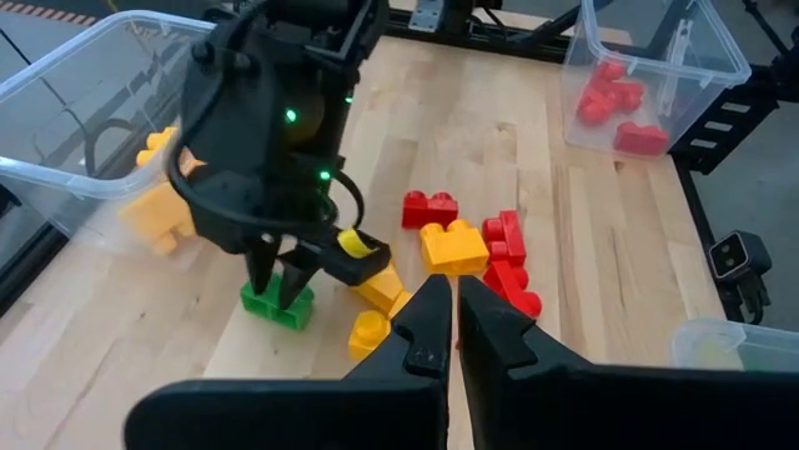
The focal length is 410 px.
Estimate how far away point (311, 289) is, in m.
0.425
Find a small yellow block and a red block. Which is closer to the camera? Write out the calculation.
Small yellow block: at (372, 325), depth: about 34.9 cm
Red block: at (426, 210), depth: about 46.2 cm
Comparison: 34.9 < 46.2
Answer: small yellow block
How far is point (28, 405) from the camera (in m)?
0.339
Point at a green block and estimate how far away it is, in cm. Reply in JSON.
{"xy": [262, 305], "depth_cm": 38.7}
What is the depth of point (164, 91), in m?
0.548
